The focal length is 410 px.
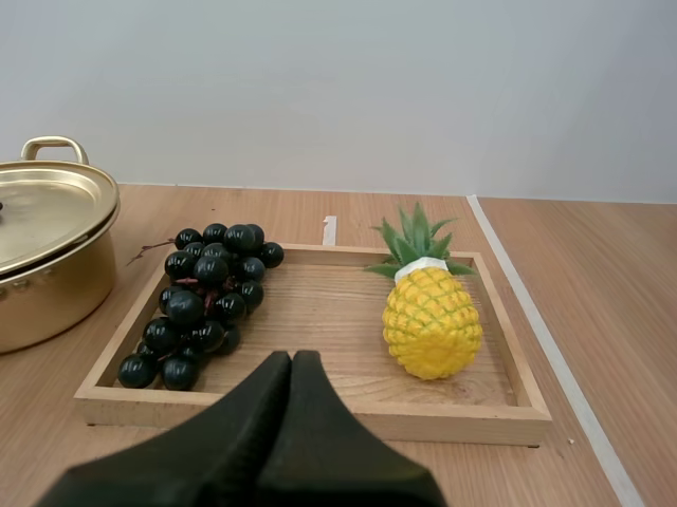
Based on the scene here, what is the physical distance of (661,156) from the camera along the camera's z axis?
1.494 ft

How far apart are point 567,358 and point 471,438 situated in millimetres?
109

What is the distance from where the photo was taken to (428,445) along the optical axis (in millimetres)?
232

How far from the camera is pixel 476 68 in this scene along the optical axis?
407mm

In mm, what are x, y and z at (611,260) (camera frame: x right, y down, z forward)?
(260, 3, 391)

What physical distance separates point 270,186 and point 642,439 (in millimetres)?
411

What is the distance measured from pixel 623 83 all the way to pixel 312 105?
0.317m

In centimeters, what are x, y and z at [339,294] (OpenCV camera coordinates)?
(-0.2, 2.9, 32.5)

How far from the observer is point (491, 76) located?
41.1 cm

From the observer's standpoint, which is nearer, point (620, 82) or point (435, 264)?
point (435, 264)

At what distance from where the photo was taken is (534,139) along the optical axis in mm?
449

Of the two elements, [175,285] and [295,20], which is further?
[295,20]

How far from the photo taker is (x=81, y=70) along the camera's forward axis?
416 mm

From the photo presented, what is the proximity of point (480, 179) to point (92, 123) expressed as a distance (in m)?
0.443

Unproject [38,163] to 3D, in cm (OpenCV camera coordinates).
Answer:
(-25.7, -8.0, 34.5)

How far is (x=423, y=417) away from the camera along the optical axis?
0.223 metres

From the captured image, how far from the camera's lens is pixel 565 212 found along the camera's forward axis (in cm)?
46.6

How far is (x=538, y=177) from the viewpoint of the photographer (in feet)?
1.560

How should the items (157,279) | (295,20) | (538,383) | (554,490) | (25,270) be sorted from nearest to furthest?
(554,490) → (25,270) → (538,383) → (157,279) → (295,20)

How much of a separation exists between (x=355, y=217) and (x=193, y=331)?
9.74 inches

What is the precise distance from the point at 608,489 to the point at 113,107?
53.0 cm

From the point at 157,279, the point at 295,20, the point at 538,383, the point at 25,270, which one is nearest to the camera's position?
the point at 25,270

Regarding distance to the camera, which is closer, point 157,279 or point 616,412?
point 616,412
